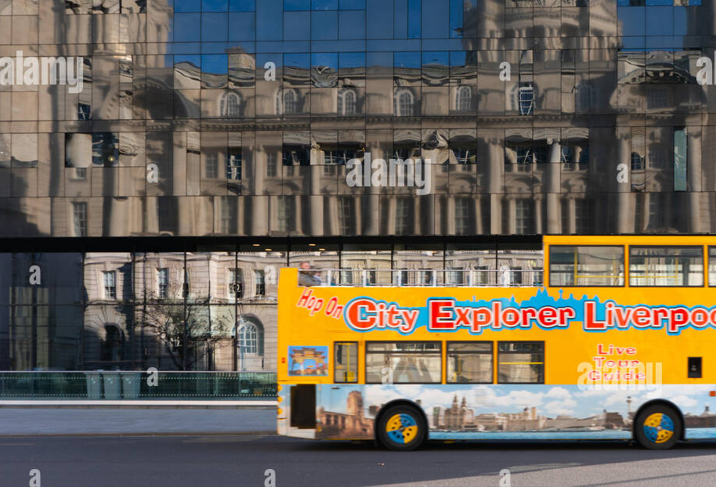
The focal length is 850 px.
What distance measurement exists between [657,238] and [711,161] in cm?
1490

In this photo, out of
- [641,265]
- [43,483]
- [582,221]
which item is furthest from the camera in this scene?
[582,221]

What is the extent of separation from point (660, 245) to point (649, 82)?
15.3 m

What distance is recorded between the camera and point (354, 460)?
16.0 meters

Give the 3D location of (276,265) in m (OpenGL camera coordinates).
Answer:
(-3.12, -0.82, -32.75)

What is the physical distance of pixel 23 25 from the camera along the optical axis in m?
32.1

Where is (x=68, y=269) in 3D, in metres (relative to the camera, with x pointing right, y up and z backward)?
(-11.20, -1.00, -33.49)

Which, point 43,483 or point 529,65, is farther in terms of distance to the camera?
point 529,65

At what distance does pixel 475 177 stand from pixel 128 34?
46.0ft

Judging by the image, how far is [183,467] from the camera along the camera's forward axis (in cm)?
1527

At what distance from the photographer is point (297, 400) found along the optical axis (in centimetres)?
1725

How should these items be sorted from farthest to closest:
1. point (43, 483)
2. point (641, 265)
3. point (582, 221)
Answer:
1. point (582, 221)
2. point (641, 265)
3. point (43, 483)

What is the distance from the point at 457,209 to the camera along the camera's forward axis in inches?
1213

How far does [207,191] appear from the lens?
104 feet

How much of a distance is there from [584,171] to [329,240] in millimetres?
9758

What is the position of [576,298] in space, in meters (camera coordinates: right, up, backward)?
(4.34, -1.09, -16.80)

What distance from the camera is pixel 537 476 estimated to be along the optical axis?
548 inches

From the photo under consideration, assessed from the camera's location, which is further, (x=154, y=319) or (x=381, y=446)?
(x=154, y=319)

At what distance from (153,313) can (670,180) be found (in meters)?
19.8

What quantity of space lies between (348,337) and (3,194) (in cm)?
2031

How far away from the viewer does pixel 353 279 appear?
57.2 ft

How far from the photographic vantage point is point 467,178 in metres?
30.8
